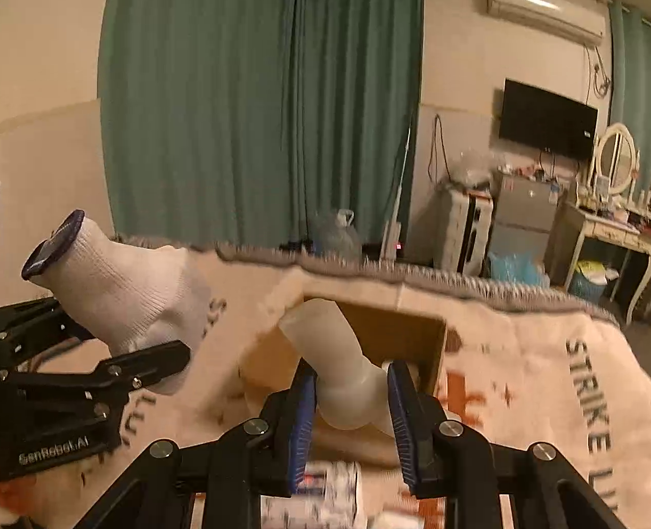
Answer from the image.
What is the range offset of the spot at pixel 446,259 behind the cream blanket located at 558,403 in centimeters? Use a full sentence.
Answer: With the cream blanket located at 558,403 set to zero depth, the spot at pixel 446,259 sits at 147.7cm.
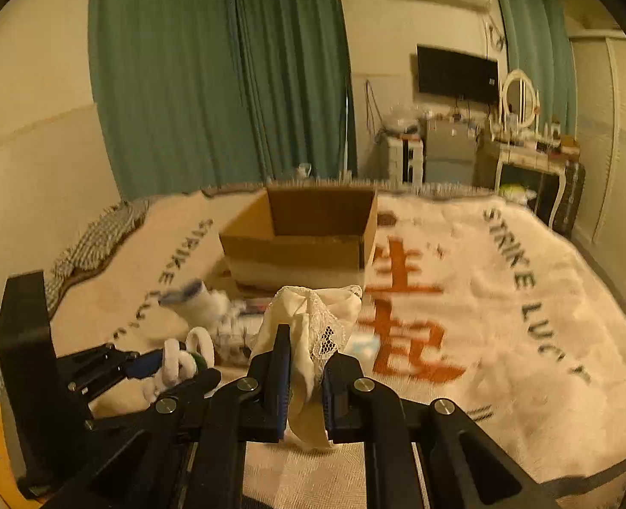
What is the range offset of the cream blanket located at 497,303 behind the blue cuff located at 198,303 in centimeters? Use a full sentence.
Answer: With the blue cuff located at 198,303 set to zero depth, the cream blanket located at 497,303 sits at 6.2cm.
